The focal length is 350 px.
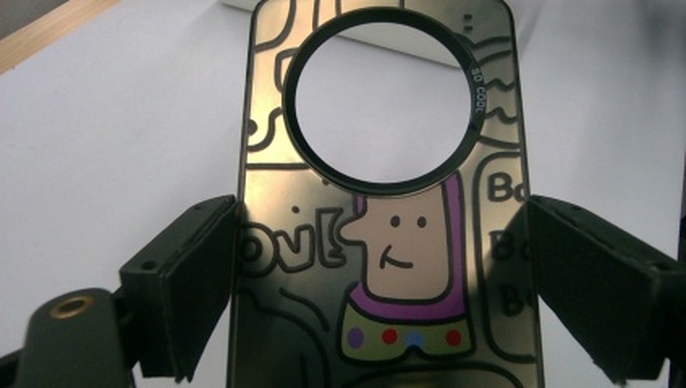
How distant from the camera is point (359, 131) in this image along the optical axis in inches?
9.89

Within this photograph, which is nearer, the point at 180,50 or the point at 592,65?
the point at 592,65

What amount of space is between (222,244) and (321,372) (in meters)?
0.037

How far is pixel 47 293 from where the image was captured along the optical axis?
0.647 feet

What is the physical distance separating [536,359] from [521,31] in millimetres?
309

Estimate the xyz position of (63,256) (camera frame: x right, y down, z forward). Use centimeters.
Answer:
(-16.8, 3.7, 20.9)

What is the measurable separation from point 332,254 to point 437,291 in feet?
0.086

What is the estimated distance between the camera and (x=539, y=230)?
0.081 meters

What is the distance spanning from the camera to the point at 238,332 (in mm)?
82

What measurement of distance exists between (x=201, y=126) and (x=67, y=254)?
117 millimetres

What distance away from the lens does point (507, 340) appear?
81mm

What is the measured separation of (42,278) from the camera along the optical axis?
0.202m

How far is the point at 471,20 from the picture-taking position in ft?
0.314

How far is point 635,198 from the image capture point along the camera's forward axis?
0.214 meters

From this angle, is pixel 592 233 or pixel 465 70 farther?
pixel 465 70

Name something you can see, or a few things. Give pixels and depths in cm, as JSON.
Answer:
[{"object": "phone case", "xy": [381, 243], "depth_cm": 8.5}]

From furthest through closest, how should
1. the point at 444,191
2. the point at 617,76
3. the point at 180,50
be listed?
the point at 180,50
the point at 617,76
the point at 444,191

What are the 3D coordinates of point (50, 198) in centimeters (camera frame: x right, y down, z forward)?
(-19.5, 0.2, 23.2)
